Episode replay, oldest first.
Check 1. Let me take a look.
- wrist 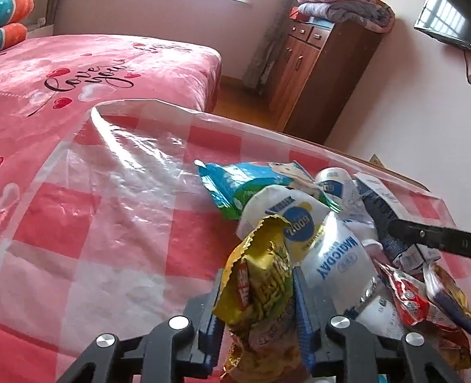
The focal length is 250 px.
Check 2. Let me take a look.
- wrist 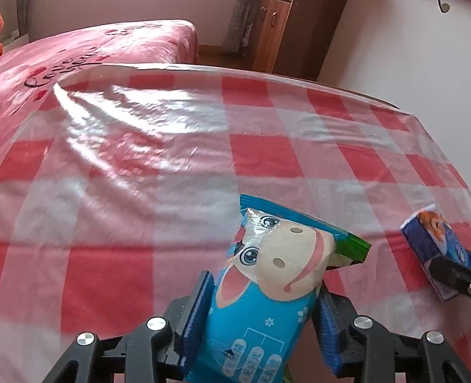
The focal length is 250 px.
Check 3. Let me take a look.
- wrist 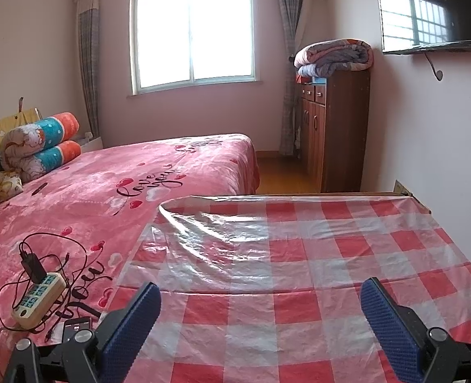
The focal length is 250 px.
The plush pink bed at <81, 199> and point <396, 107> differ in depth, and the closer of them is the plush pink bed at <81, 199>.
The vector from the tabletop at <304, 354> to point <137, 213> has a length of 663 mm.
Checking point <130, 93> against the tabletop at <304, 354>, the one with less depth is the tabletop at <304, 354>.
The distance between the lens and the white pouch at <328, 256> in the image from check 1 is 114 mm.
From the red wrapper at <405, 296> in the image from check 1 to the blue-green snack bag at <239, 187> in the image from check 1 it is 138 mm.
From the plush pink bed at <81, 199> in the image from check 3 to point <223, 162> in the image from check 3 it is 651 mm.
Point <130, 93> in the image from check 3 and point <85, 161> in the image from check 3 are 1332 mm apart.
